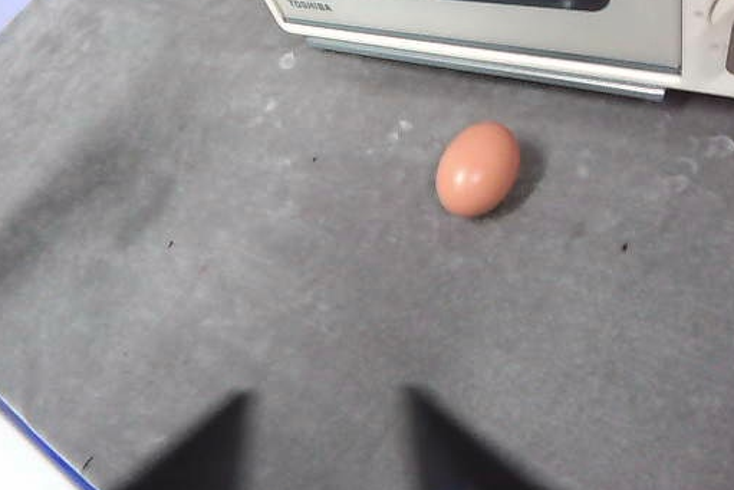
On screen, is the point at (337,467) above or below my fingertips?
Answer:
below
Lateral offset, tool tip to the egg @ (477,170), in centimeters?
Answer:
right: 8.2cm
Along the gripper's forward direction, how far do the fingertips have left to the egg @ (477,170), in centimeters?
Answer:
23.9cm
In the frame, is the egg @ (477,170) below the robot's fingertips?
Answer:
no
